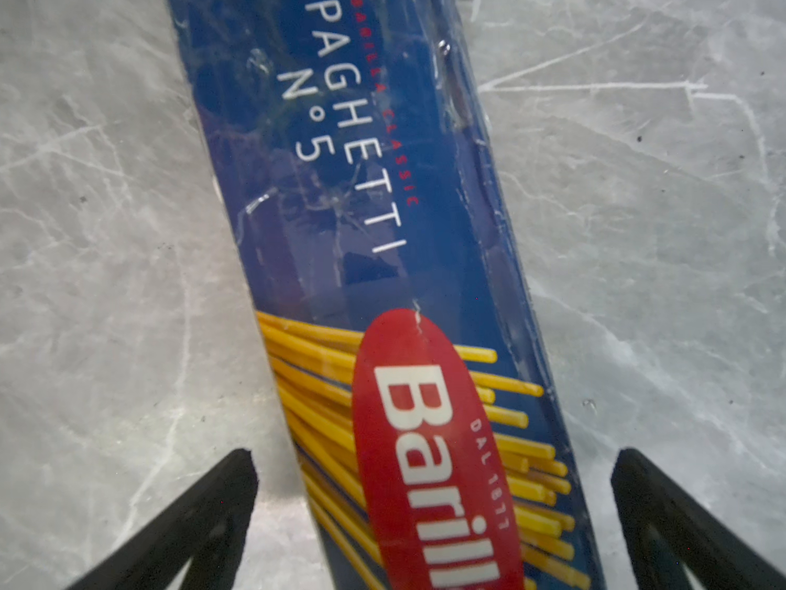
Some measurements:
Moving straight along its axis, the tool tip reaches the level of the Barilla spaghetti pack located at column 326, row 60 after 3.6 centimeters.
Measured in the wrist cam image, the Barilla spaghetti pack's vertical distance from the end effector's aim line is 9.0 centimeters up.
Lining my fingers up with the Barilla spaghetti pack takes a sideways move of 2.5 centimeters to the left.
